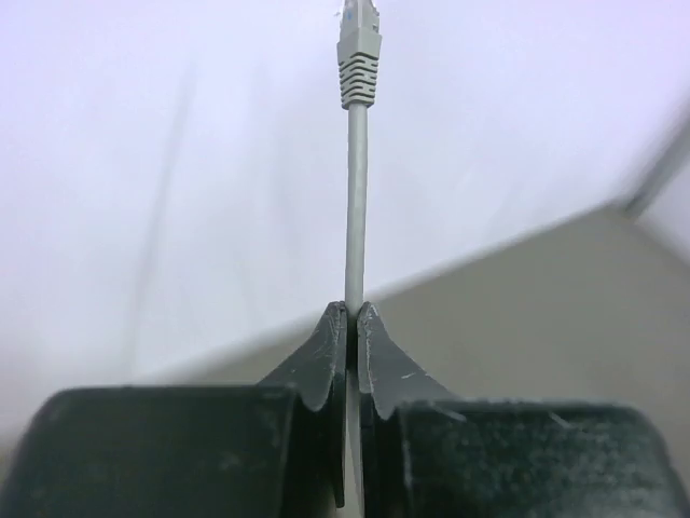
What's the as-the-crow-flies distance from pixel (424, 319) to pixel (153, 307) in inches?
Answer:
12
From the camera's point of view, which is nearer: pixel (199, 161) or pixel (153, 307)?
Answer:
pixel (199, 161)
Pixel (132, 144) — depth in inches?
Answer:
11
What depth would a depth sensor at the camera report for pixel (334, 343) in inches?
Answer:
4
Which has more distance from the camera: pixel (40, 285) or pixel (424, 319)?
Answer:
pixel (424, 319)
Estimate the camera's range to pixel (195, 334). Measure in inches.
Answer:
19
